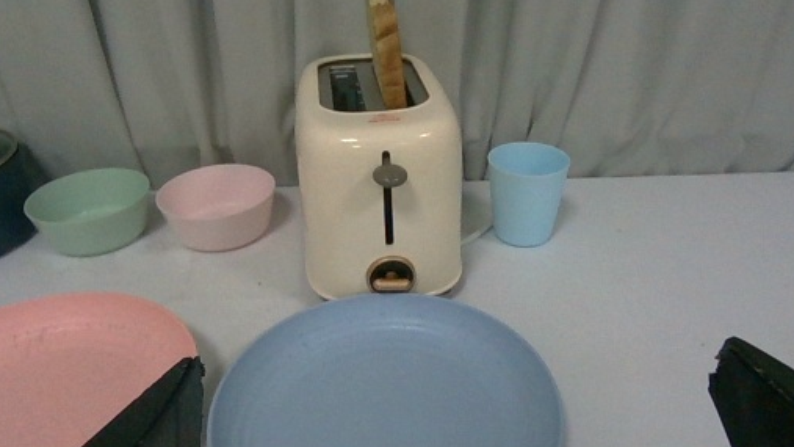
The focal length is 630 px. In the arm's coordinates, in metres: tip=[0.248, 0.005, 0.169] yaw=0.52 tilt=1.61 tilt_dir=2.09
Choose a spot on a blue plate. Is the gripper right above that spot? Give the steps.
Blue plate: at (387, 425)
Spot straight below the gripper: below the image
Error right in the image: about -0.013 m
Error up in the image: about 0.226 m
Image right, in the arm's axes = (cos(yaw), sin(yaw)) = (cos(0.52), sin(0.52)) = (0.868, 0.497)
Image up, in the arm's axes = (-sin(yaw), cos(yaw)) = (-0.497, 0.868)
Move = error right * image right + error up * image up = -0.013 * (0.868, 0.497) + 0.226 * (-0.497, 0.868) = (-0.124, 0.190) m
Target = tip + move = (0.248, 0.005) + (-0.124, 0.190) = (0.124, 0.195) m
Distance to move = sqrt((-0.124)^2 + 0.190^2) = 0.227 m
Lined up (within 0.02 m)? 0.227 >= 0.02, so no
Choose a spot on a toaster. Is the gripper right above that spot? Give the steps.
Toaster: at (379, 170)
Spot straight below the gripper: below the image
Error right in the image: about -0.015 m
Error up in the image: about 0.329 m
Image right, in the arm's axes = (cos(yaw), sin(yaw)) = (cos(0.52), sin(0.52)) = (0.868, 0.497)
Image up, in the arm's axes = (-sin(yaw), cos(yaw)) = (-0.497, 0.868)
Move = error right * image right + error up * image up = -0.015 * (0.868, 0.497) + 0.329 * (-0.497, 0.868) = (-0.177, 0.278) m
Target = tip + move = (0.248, 0.005) + (-0.177, 0.278) = (0.071, 0.283) m
Distance to move = sqrt((-0.177)^2 + 0.278^2) = 0.330 m
Lined up (within 0.02 m)? 0.330 >= 0.02, so no
